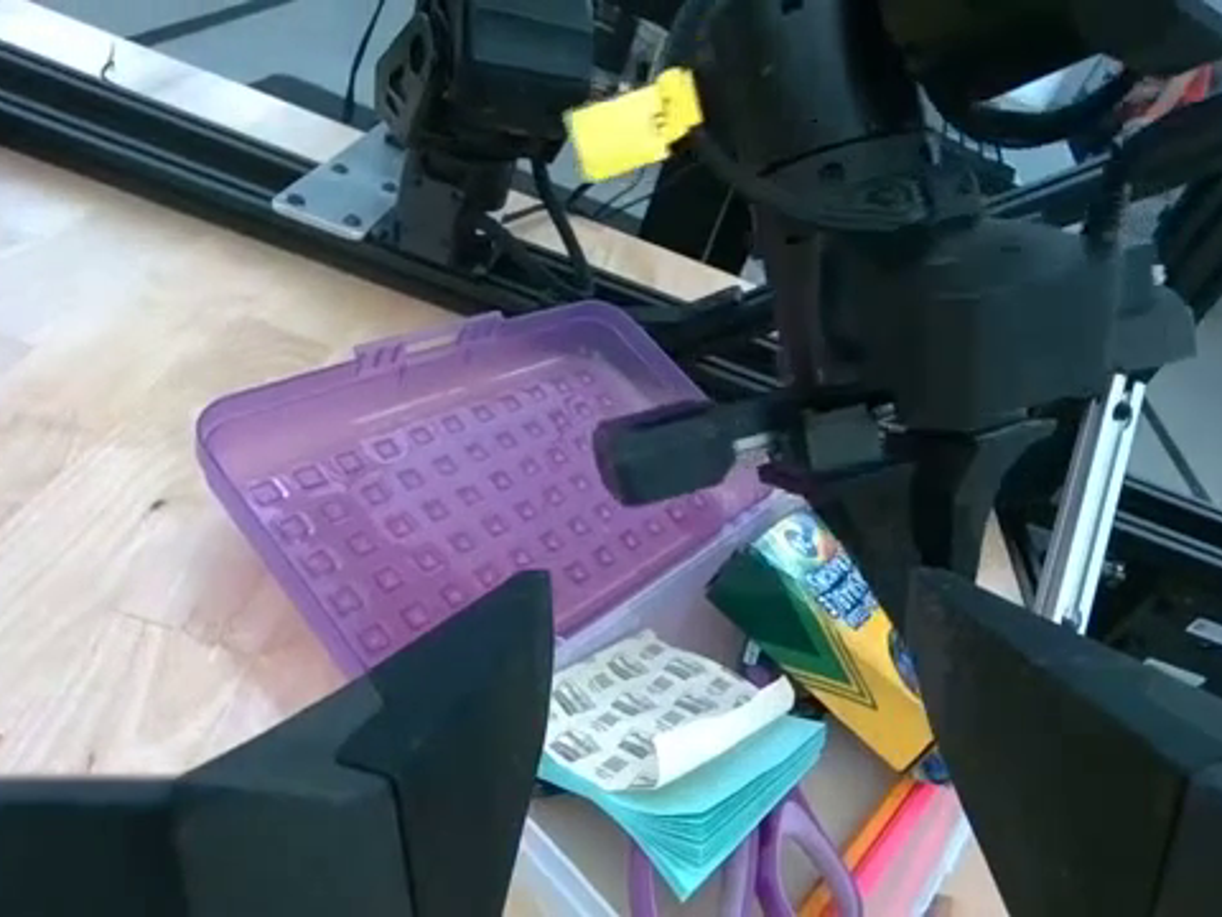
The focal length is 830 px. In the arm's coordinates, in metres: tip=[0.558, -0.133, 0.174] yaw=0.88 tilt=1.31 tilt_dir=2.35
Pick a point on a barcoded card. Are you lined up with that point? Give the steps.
Barcoded card: pixel (668, 727)
Where the gripper would land, going straight down: below the picture
Gap right in the picture ≈ 0.040 m
Gap up in the picture ≈ 0.082 m
Picture right, in the arm's axes = (cos(yaw), sin(yaw)) = (cos(0.88), sin(0.88)) = (0.637, 0.771)
Picture up, in the arm's axes = (-sin(yaw), cos(yaw)) = (-0.771, 0.637)
Move = gap right × picture right + gap up × picture up = 0.040 × (0.637, 0.771) + 0.082 × (-0.771, 0.637) = (-0.038, 0.083) m
Target = tip + move = (0.558, -0.133) + (-0.038, 0.083) = (0.520, -0.050) m
Length of the move = √((-0.038)² + 0.083²) = 0.091 m
Lined up (within 0.02 m)? 0.091 ≥ 0.02, so no
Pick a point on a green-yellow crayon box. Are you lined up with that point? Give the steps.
Green-yellow crayon box: pixel (831, 625)
Where the gripper would land, going straight down: below the picture
Gap right in the picture ≈ 0.100 m
Gap up in the picture ≈ 0.135 m
Picture right, in the arm's axes = (cos(yaw), sin(yaw)) = (cos(0.88), sin(0.88)) = (0.637, 0.771)
Picture up, in the arm's axes = (-sin(yaw), cos(yaw)) = (-0.771, 0.637)
Move = gap right × picture right + gap up × picture up = 0.100 × (0.637, 0.771) + 0.135 × (-0.771, 0.637) = (-0.040, 0.163) m
Target = tip + move = (0.558, -0.133) + (-0.040, 0.163) = (0.518, 0.030) m
Length of the move = √((-0.040)² + 0.163²) = 0.168 m
Lined up (within 0.02 m)? 0.168 ≥ 0.02, so no
